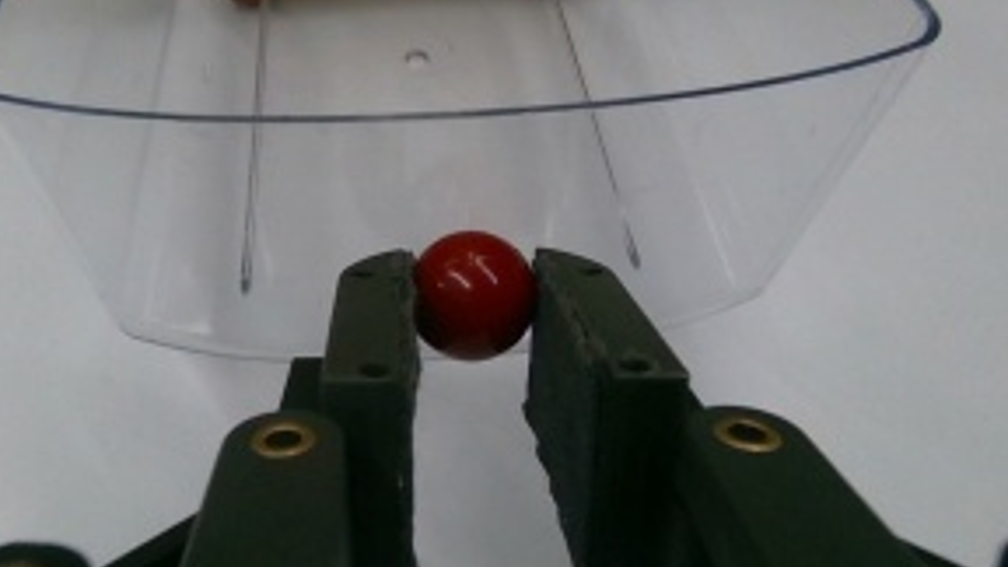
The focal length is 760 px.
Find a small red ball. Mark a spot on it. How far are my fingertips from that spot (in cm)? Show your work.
Where the fingertips would meet: at (468, 302), depth ≈ 11.2 cm
Small red ball: at (474, 274), depth ≈ 9.8 cm
Ahead = object depth − fingertip depth = 9.8 − 11.2 = -1.4 cm
Right of the fingertips ≈ 0.0 cm
Down from the fingertips ≈ -0.4 cm
Total distance = √(ahead² + right² + down²) = √((-1.4)² + 0.0² + (-0.4)²) = 1.5 cm
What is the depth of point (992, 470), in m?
0.14
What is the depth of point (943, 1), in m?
0.23
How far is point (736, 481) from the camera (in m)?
0.06
